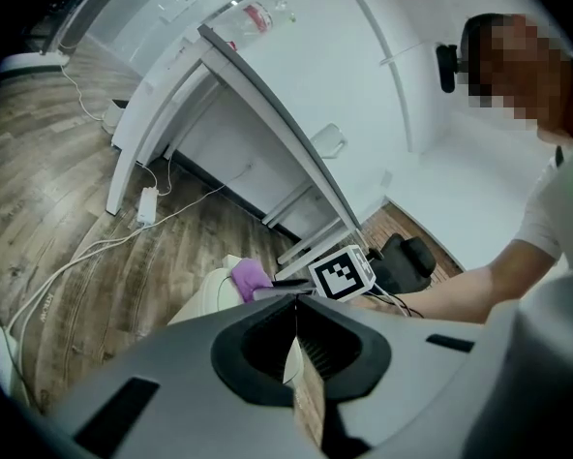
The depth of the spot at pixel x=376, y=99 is 98.7cm.
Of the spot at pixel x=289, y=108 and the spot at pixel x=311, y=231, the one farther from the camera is the spot at pixel x=311, y=231.
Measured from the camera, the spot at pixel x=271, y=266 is 121.0cm away.
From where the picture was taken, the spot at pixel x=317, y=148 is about 75.9cm away.
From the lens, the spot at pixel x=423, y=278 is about 86.3cm away.
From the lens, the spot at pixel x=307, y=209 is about 172.2cm away.
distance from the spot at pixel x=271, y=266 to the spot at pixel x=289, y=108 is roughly 128.1cm
